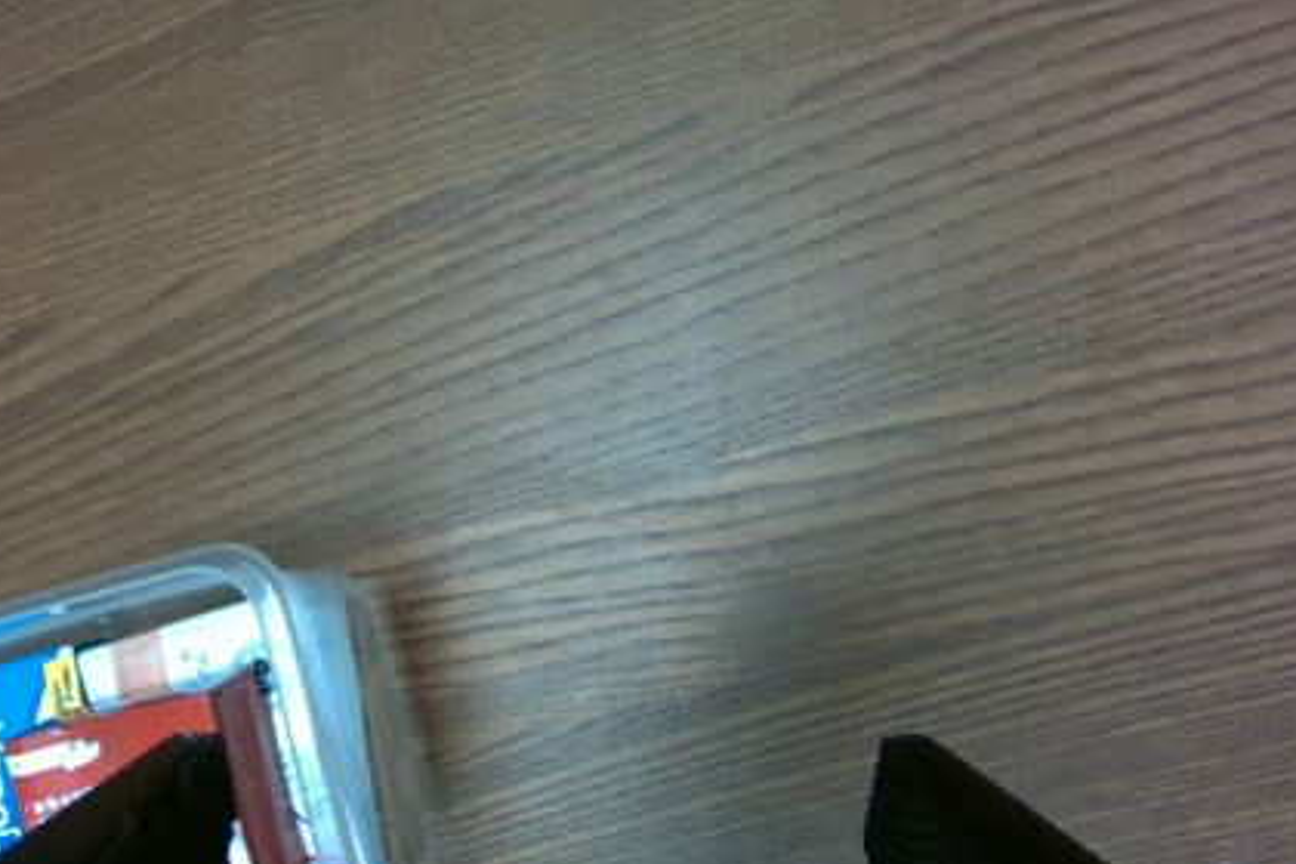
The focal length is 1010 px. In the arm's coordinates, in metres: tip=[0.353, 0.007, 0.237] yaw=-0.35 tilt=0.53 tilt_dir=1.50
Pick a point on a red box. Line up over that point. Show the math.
Red box: pixel (273, 862)
Where the gripper would land: (653, 587)
Offset right in the picture ≈ -0.105 m
Offset up in the picture ≈ -0.074 m
Picture right, in the arm's axes = (cos(yaw), sin(yaw)) = (cos(-0.35), sin(-0.35)) = (0.939, -0.343)
Picture up, in the arm's axes = (-sin(yaw), cos(yaw)) = (0.343, 0.939)
Move = offset right × picture right + offset up × picture up = -0.105 × (0.939, -0.343) + (-0.074) × (0.343, 0.939) = (-0.124, -0.033) m
New position = tip + move = (0.353, 0.007) + (-0.124, -0.033) = (0.229, -0.026) m
Distance to move = √((-0.124)² + (-0.033)²) = 0.128 m
Lined up before the move (within 0.02 m)? 0.128 ≥ 0.02, so no
